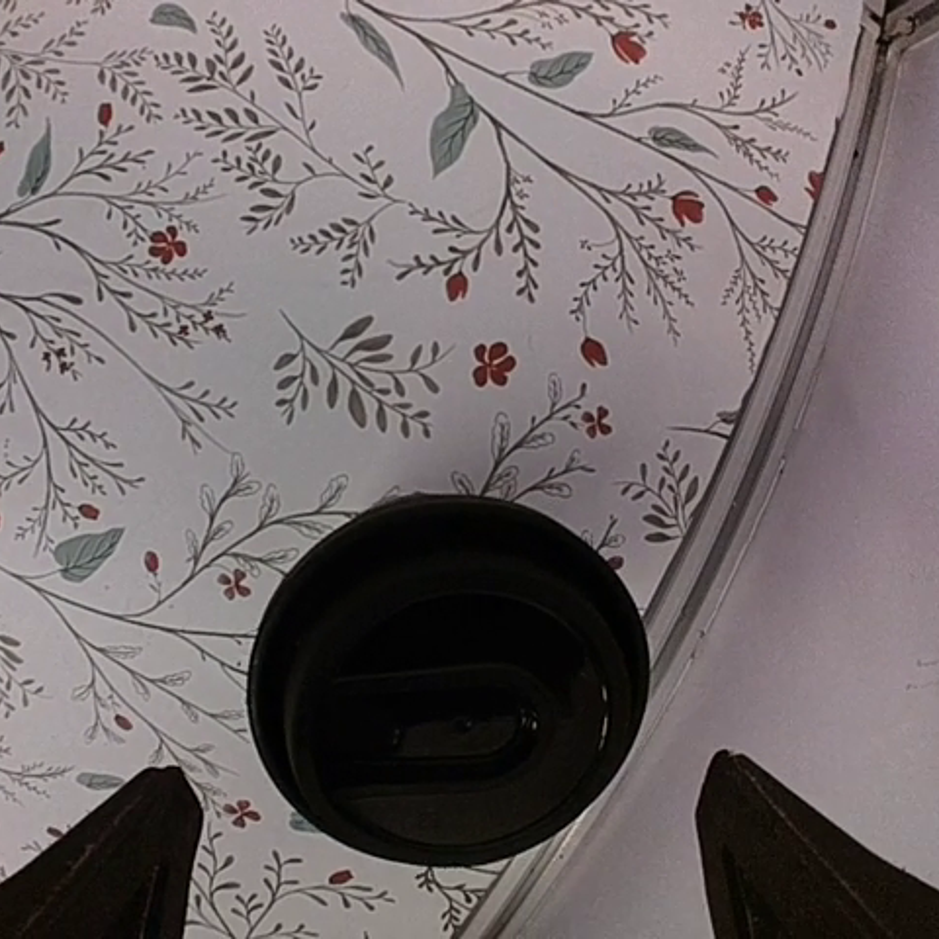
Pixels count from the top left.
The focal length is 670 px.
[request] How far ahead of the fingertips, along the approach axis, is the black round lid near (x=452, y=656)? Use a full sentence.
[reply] Only counting the approach direction, the black round lid near (x=452, y=656) is forward of the fingertip plane by 3.3 cm.
